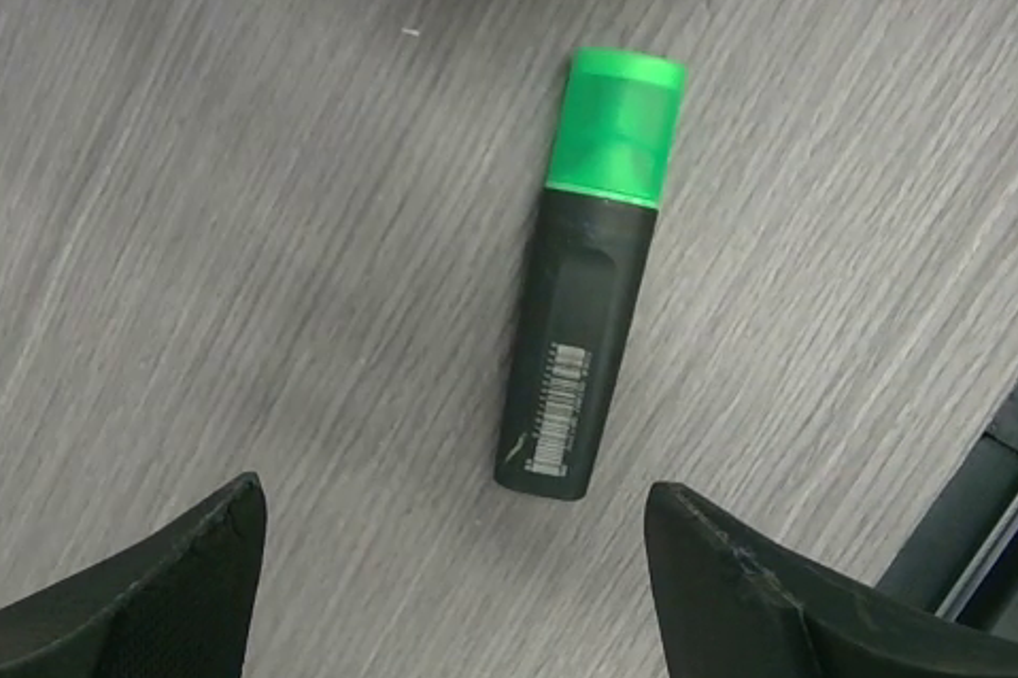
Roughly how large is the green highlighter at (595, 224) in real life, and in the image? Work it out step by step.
True size ≈ 10.4 cm
Edges: (534, 494), (634, 53)
Apparent size = √((634 - 534)² + (494 - 53)²) = 452 px
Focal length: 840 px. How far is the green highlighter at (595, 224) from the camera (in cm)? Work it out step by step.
Depth = focal length × true size / apparent size = 840 × 10.4 / 452 = 19.3 cm
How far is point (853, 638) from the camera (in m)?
0.077
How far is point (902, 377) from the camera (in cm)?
20.9
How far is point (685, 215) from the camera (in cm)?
20.4
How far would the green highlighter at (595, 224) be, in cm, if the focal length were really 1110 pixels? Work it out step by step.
Depth = focal length × true size / apparent size = 1110 × 10.4 / 452 = 25.5 cm
